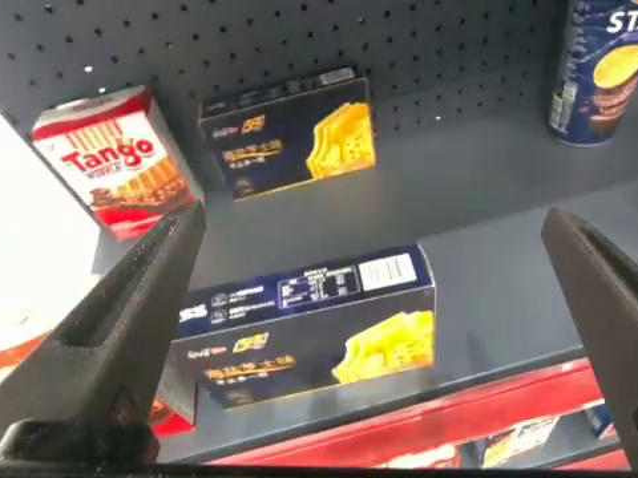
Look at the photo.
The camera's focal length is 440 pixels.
| the cracker box at column 311, row 325 depth estimate | 251 mm |
| camera-to-point column 585, row 39 distance | 363 mm |
| point column 402, row 88 z-depth | 453 mm |
| point column 238, row 109 range from camera | 399 mm |
| point column 411, row 343 camera range | 286 mm |
| depth of point column 84, row 328 | 80 mm |
